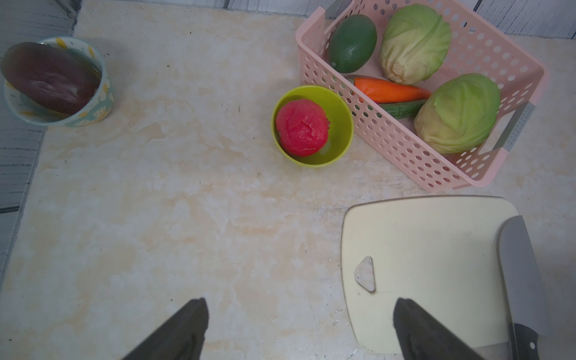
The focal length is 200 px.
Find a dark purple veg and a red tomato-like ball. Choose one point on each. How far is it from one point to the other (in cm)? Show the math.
Dark purple veg: pixel (58, 80), depth ≈ 24.5 cm
Red tomato-like ball: pixel (302, 124), depth ≈ 24.6 cm
Gap across the image ≈ 30.0 cm
Depth gap = 24.6 − 24.5 = 0.1 cm
Straight-line distance = √(gap across the image² + depth gap²) = √(30.0² + 0.1²) = 30.0 cm
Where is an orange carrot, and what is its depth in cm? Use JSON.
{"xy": [387, 91], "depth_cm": 30.3}
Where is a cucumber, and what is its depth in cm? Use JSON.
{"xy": [406, 109], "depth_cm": 30.8}
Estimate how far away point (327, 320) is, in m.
0.267
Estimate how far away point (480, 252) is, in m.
0.296
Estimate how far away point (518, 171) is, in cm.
32.7
